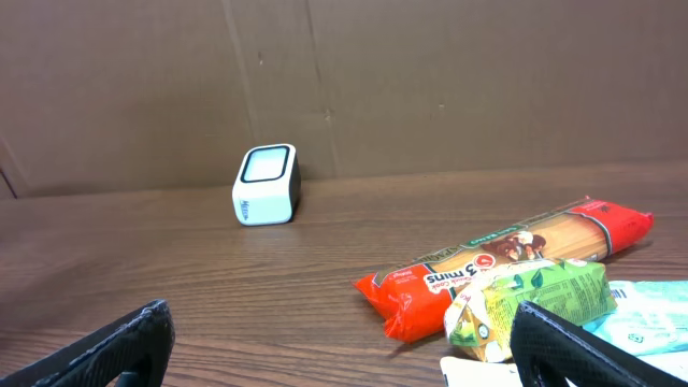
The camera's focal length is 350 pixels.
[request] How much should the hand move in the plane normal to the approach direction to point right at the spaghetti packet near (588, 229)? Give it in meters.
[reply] 0.250 m right / 0.109 m down
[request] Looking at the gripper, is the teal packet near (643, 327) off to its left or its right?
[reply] right
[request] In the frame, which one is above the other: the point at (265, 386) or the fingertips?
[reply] the fingertips
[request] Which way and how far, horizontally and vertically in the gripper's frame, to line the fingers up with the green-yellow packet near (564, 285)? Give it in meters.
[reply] 0.174 m right / 0.107 m down
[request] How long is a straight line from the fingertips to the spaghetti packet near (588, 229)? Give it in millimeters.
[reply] 359 mm
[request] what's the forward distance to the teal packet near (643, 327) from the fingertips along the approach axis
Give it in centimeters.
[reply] 12.8 cm
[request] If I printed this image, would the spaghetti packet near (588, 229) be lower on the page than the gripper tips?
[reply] no
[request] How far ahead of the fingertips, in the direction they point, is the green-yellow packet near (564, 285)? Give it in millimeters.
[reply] 145 mm
